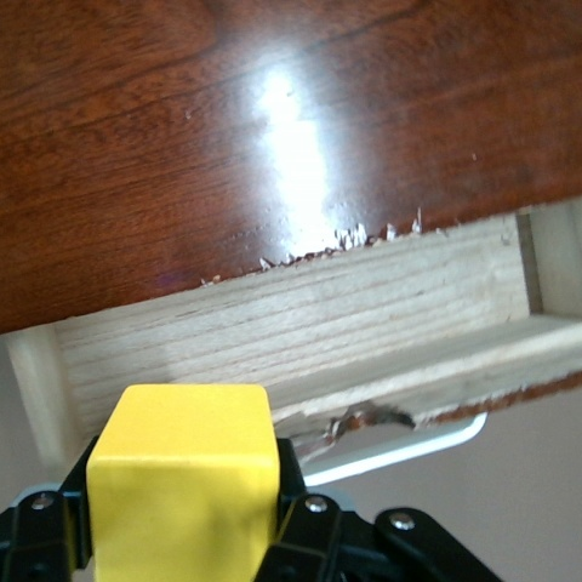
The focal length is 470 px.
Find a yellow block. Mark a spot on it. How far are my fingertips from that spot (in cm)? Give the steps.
Where the fingertips would meet: pixel (195, 463), depth ≈ 16.4 cm
Yellow block: pixel (183, 467), depth ≈ 12.0 cm
Forward = object depth - fingertip depth = 12.0 - 16.4 = -4.4 cm
Right of the fingertips ≈ 0.0 cm
Down from the fingertips ≈ -1.5 cm
Straight-line distance = √(forward² + right² + down²) = √((-4.4)² + 0.0² + (-1.5)²) = 4.6 cm
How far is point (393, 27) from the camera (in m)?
0.19
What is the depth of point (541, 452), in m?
0.45
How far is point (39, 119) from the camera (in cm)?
18.3
